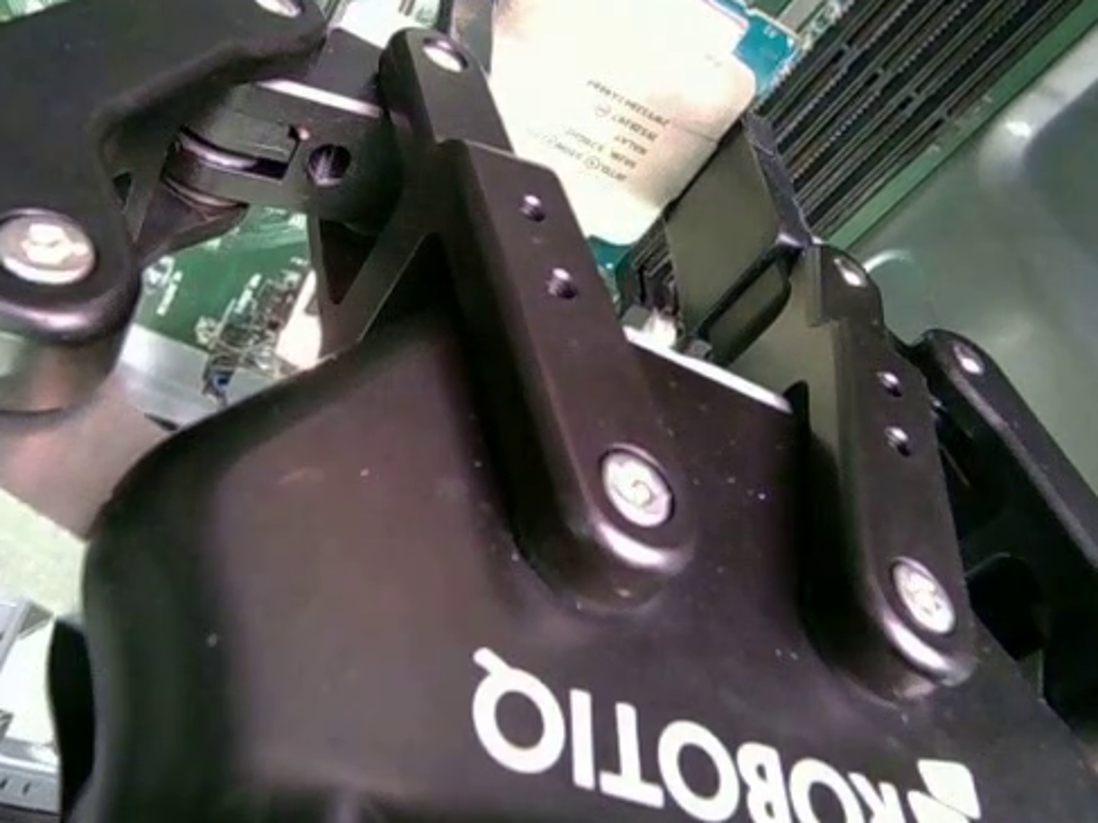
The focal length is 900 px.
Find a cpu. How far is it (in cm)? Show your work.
Position in the image: (650, 52)
Edges: (499, 4), (712, 148)
Span in the image = √((712 - 499)² + (148 - 4)²) = 257 px
Physical span ≈ 3.9 cm
Distance from the camera = focal length × physical span / span in the image = 900 × 3.9 / 257 = 13.7 cm
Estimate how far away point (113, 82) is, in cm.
7.3
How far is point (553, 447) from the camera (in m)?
0.060
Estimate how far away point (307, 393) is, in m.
0.063
